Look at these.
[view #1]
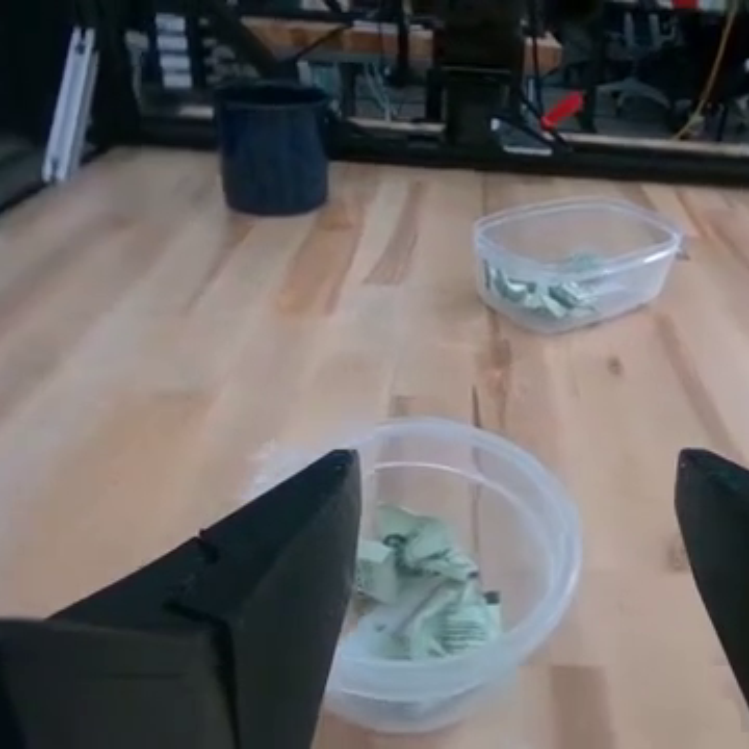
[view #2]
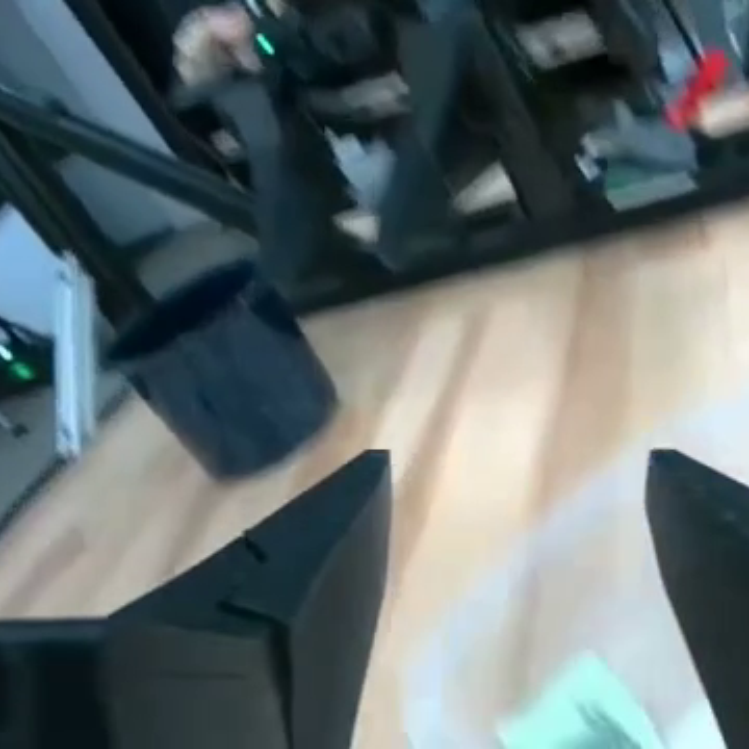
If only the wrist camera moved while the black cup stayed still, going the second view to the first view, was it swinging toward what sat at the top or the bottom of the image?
the bottom
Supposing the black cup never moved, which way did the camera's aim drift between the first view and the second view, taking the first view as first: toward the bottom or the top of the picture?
the top
